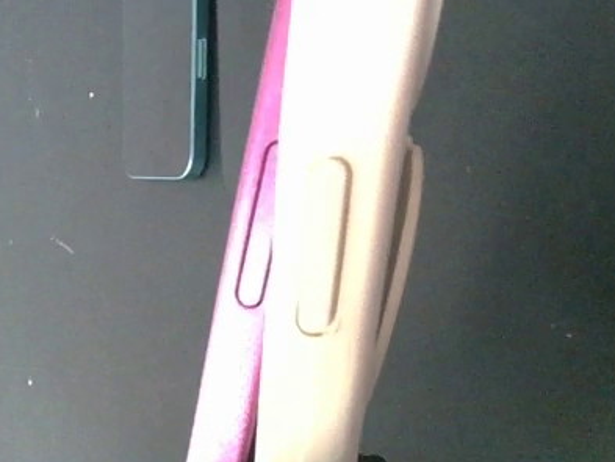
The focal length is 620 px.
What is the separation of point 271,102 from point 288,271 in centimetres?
1.9

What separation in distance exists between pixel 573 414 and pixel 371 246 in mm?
112

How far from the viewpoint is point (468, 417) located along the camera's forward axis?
0.554 ft

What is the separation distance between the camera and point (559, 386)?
0.490 feet

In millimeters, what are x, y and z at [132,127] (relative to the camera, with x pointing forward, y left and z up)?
(311, 88, 51)

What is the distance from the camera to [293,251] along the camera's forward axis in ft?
0.205

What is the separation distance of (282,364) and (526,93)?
0.120 m

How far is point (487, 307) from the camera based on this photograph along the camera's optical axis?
0.165m

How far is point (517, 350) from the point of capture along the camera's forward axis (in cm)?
15.8

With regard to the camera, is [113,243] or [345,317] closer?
[345,317]

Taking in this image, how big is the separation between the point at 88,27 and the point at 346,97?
35.1cm

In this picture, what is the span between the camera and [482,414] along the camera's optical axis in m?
0.165

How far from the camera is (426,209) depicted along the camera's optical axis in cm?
18.1

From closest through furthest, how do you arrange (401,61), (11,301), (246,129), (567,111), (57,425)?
1. (401,61)
2. (567,111)
3. (246,129)
4. (57,425)
5. (11,301)

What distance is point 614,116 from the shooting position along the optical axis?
141mm

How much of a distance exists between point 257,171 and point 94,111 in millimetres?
322

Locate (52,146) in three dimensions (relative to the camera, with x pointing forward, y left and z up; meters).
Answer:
(0.415, 0.171, 0.056)

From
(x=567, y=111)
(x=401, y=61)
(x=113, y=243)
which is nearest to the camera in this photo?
(x=401, y=61)

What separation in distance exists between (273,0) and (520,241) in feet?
0.416

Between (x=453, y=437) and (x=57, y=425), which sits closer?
(x=453, y=437)

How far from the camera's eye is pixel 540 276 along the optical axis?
154 mm

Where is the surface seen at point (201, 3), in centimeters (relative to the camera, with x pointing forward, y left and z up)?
(26.2, 4.4, 9.4)

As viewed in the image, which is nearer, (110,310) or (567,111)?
(567,111)
